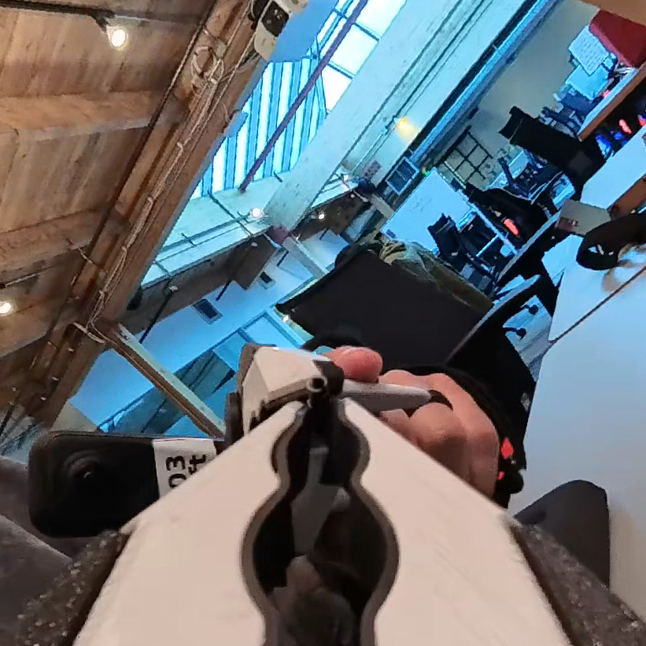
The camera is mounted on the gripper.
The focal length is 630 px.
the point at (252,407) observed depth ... 0.207 m
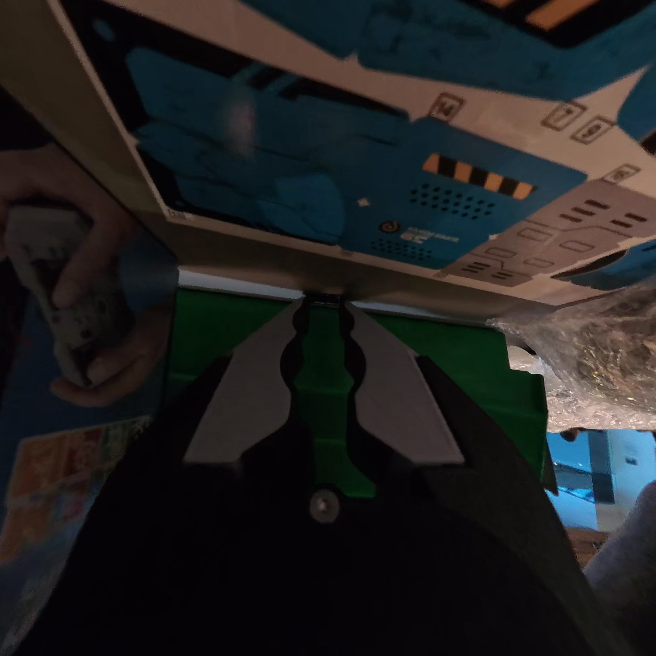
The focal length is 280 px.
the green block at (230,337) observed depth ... 0.145 m
